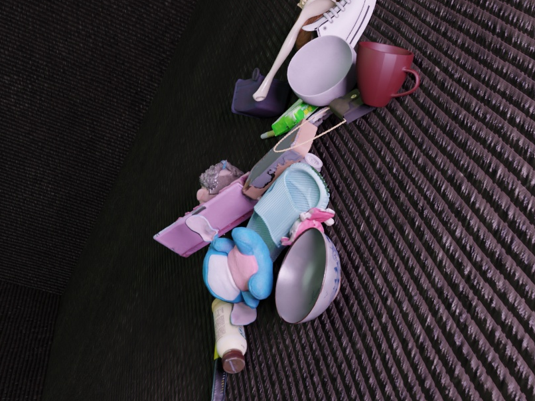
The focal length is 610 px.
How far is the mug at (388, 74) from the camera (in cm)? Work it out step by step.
Edges: (379, 43), (379, 107)
Physical size: about 10.0 cm
Apparent size = 107 - 43 = 64 px
Depth = focal length * physical size / apparent size = 610 * 10.0 / 64 = 95.3 cm
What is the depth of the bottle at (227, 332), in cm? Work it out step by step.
Edges: (227, 302), (233, 373)
Physical size: about 13.4 cm
Apparent size = sqrt((233 - 227)^2 + (373 - 302)^2) = 71 px
Depth = focal length * physical size / apparent size = 610 * 13.4 / 71 = 115.1 cm
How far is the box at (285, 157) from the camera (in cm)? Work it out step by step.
Edges: (245, 195), (331, 112)
Physical size: about 22.6 cm
Apparent size = sqrt((331 - 245)^2 + (195 - 112)^2) = 120 px
Depth = focal length * physical size / apparent size = 610 * 22.6 / 120 = 114.9 cm
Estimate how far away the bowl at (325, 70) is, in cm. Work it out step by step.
Edges: (320, 36), (320, 106)
Physical size: about 12.8 cm
Apparent size = 106 - 36 = 70 px
Depth = focal length * physical size / apparent size = 610 * 12.8 / 70 = 111.5 cm
